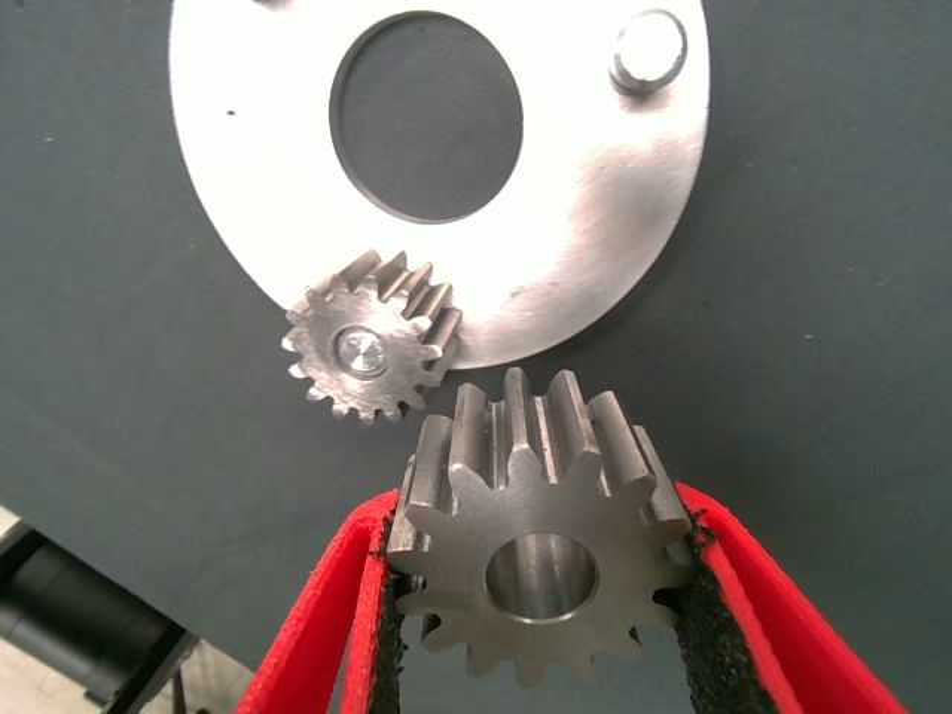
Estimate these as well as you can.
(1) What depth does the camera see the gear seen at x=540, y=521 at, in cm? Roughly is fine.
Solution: I'd say 7 cm.
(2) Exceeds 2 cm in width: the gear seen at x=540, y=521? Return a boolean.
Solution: True
